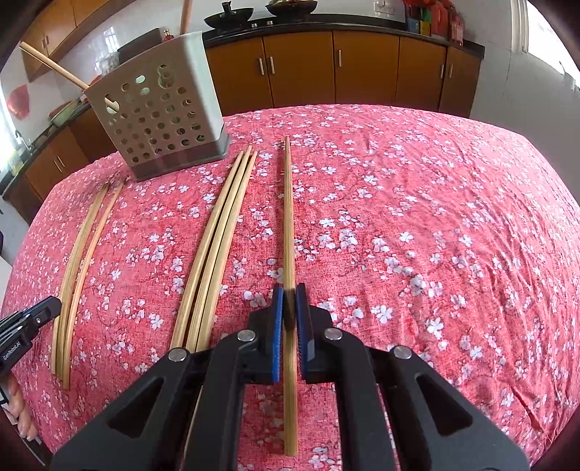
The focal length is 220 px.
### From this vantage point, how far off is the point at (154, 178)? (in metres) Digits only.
0.228

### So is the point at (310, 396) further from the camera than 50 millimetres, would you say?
Yes.

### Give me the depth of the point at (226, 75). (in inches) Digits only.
38.4

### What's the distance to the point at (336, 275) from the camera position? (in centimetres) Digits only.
13.5

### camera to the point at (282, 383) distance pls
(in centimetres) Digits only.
10.0

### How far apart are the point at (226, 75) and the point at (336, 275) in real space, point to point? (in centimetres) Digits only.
130.0

